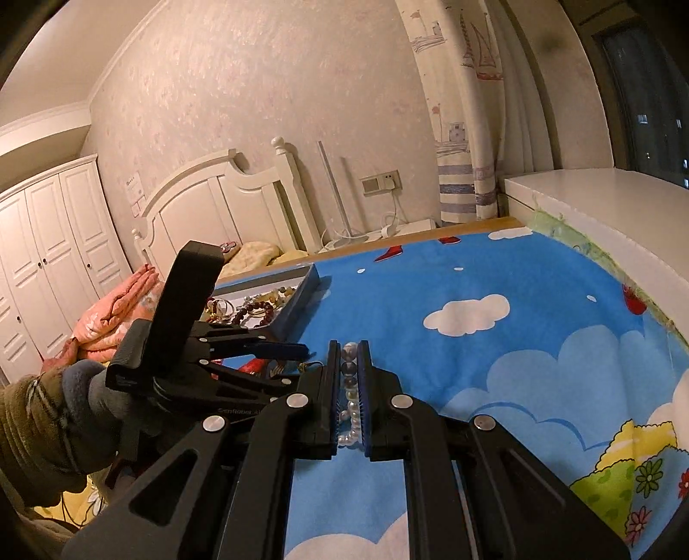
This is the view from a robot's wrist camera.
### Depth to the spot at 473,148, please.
47.3 centimeters

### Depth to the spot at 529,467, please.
4.1 centimeters

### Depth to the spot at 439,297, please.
28.5 centimeters

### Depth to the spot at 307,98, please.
98.4 centimeters

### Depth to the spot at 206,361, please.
16.8 centimeters

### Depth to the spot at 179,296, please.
13.2 centimeters

